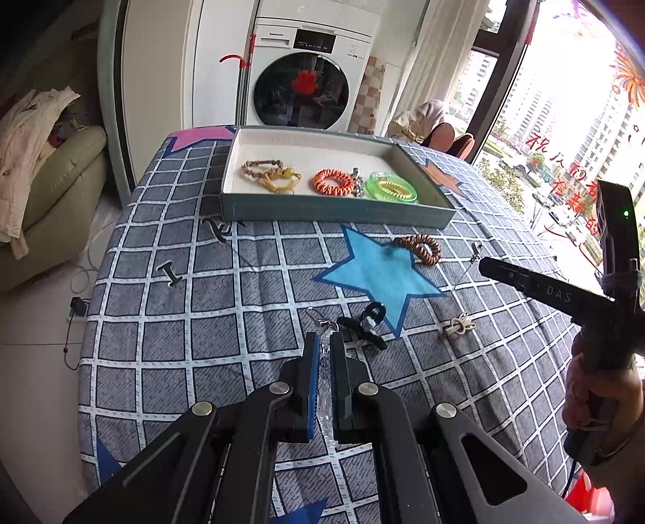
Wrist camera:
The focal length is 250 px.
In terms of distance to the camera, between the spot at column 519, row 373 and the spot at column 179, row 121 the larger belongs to the spot at column 179, row 121.
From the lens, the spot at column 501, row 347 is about 21 centimeters away.
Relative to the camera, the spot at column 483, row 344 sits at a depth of 21 centimeters.
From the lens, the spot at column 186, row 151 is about 33 centimeters away.
